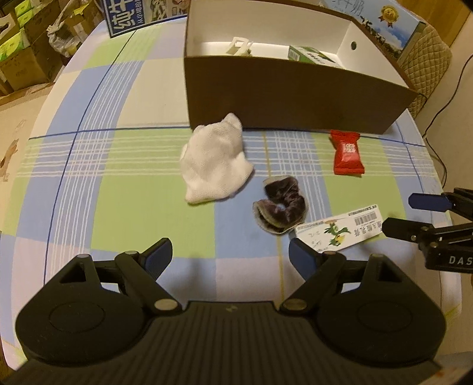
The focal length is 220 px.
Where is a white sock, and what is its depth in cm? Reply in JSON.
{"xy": [212, 159], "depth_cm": 23.3}
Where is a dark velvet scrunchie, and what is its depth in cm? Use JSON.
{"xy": [281, 207], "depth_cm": 22.2}
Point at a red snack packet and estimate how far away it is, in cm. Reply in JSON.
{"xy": [347, 152], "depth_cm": 27.6}
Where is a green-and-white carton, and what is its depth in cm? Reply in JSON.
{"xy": [310, 55], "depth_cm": 32.8}
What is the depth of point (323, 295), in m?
0.065
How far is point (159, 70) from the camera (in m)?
0.340
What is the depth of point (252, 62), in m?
0.194
